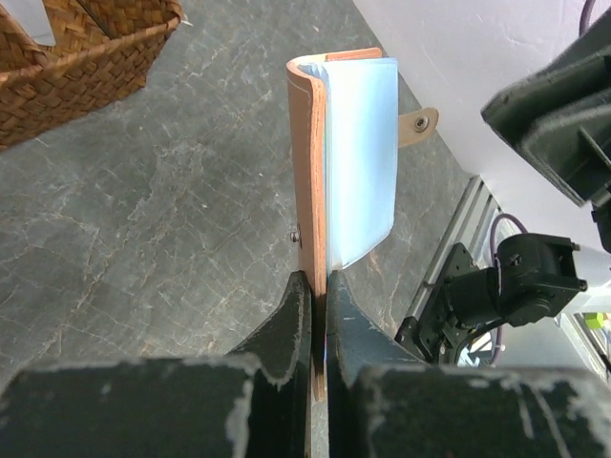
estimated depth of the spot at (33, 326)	23.5 cm
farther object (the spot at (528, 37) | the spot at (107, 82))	the spot at (528, 37)
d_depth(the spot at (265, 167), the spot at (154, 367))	35.9 cm
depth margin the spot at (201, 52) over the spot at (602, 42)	19.3 cm
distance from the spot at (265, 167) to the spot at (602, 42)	27.2 cm
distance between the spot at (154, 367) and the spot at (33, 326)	24.8 cm
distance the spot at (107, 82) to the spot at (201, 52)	13.9 cm
